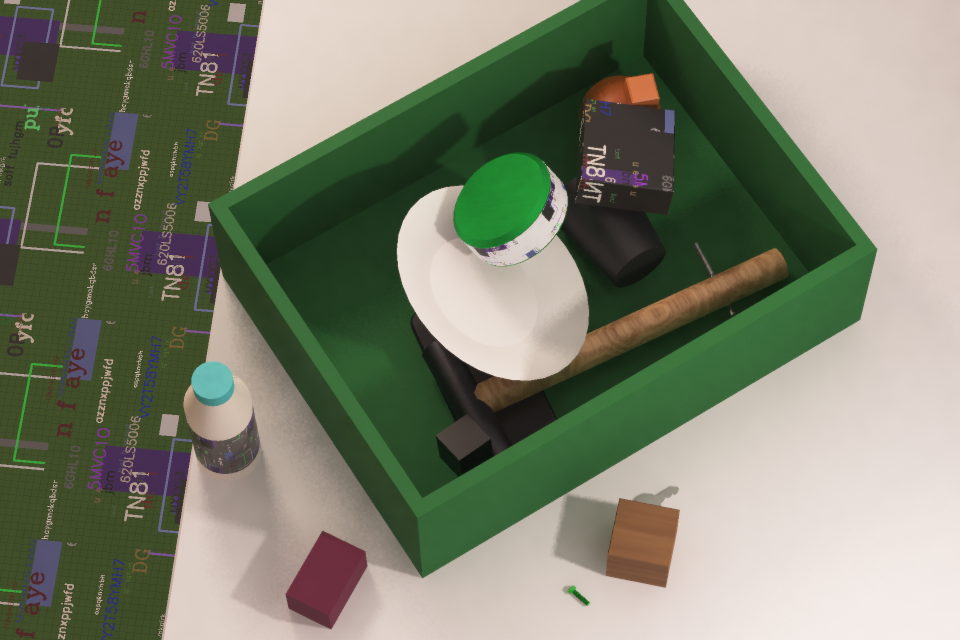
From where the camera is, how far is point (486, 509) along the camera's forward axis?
2.104 meters

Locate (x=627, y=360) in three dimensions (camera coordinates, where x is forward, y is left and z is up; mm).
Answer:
(2219, -114, -31)

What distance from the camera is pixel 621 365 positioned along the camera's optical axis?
2.217 meters

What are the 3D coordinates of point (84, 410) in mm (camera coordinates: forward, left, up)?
(3164, 436, -100)

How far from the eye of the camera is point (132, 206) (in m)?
3.275

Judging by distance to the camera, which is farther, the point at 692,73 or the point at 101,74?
the point at 101,74

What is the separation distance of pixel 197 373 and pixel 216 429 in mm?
47

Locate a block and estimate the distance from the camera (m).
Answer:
(464,445), 2.117 m

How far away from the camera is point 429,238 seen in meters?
2.172

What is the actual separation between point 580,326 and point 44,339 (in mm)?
1154

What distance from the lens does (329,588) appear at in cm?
211.1

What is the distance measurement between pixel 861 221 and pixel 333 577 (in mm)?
514

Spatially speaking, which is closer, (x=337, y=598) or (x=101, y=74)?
(x=337, y=598)

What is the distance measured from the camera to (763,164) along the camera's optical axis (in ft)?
7.276

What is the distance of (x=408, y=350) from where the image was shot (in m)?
2.225

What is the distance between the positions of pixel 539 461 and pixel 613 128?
28.4 cm

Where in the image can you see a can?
(510, 209)

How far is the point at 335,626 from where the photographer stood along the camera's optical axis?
2.130m

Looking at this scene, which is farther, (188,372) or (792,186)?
(188,372)
